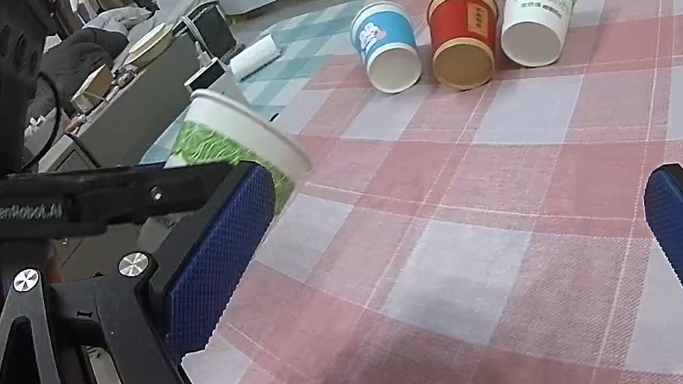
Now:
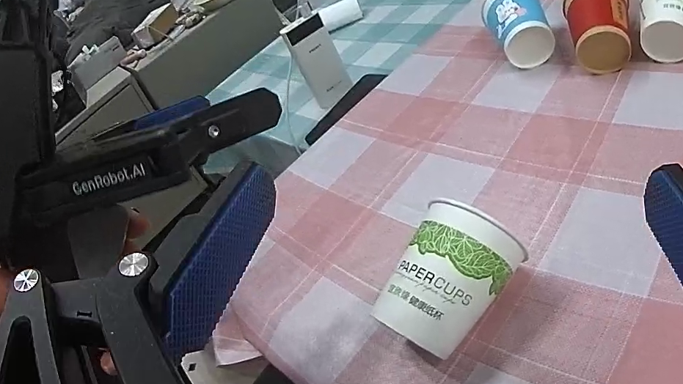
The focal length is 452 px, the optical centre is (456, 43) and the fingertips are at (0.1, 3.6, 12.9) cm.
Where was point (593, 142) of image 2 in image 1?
[449, 168]
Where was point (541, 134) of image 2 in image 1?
[399, 164]
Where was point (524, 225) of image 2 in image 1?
[373, 266]
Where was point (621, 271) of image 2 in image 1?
[461, 312]
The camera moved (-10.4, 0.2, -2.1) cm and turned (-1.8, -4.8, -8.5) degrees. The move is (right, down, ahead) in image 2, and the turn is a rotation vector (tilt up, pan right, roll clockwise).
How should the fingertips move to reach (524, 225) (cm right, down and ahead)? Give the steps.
In image 1: (373, 266)
Lens distortion: too large to triangulate
Depth ≈ 31.1 cm
Right of the camera ≈ 5.0 cm
Down from the camera ≈ 13.4 cm
Offset = (right, down, depth) - fingertips = (5.0, 13.4, 31.1) - (0.1, 3.6, 12.9) = (4.9, 9.8, 18.2) cm
Between the fingers? no
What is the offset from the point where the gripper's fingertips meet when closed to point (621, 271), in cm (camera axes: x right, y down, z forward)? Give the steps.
In image 1: (461, 312)
Lens distortion: too large to triangulate
Depth ≈ 25.2 cm
Right of the camera ≈ 10.6 cm
Down from the camera ≈ 14.8 cm
Offset = (right, down, depth) - fingertips = (10.6, 14.8, 25.2) - (0.1, 3.6, 12.9) = (10.5, 11.2, 12.3) cm
Between the fingers? no
